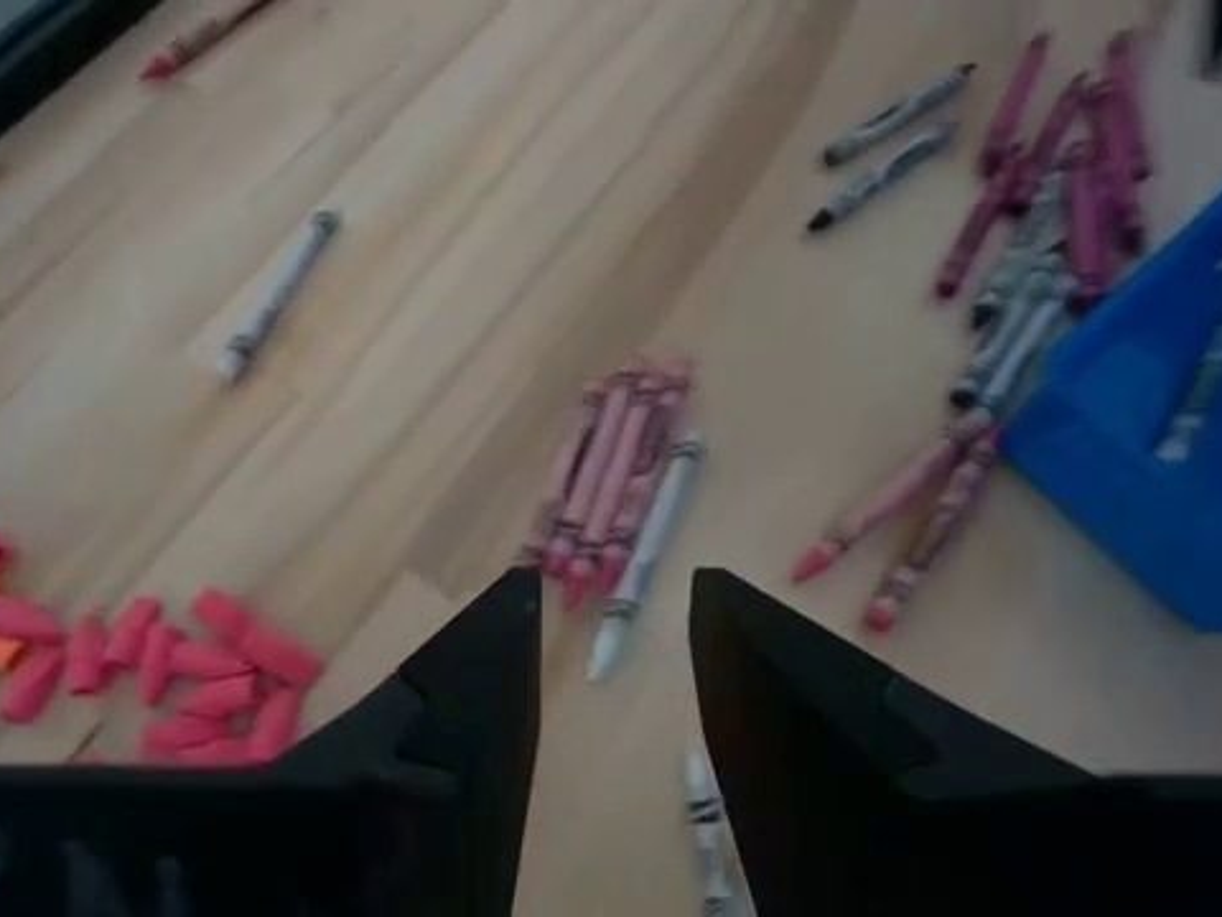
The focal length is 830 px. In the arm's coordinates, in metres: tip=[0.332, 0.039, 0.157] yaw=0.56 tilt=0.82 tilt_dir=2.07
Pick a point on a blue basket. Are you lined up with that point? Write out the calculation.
Blue basket: at (1220, 406)
Spot straight below the gripper: (550, 764)
Error right in the image ≈ 0.249 m
Error up in the image ≈ 0.124 m
Image right, in the arm's axes = (cos(yaw), sin(yaw)) = (cos(0.56), sin(0.56)) = (0.847, 0.531)
Image up, in the arm's axes = (-sin(yaw), cos(yaw)) = (-0.531, 0.847)
Move = error right × image right + error up × image up = 0.249 × (0.847, 0.531) + 0.124 × (-0.531, 0.847) = (0.145, 0.237) m
New position = tip + move = (0.332, 0.039) + (0.145, 0.237) = (0.477, 0.276) m
Length of the move = √(0.145² + 0.237²) = 0.278 m
Lined up (within 0.02 m)? 0.278 ≥ 0.02, so no
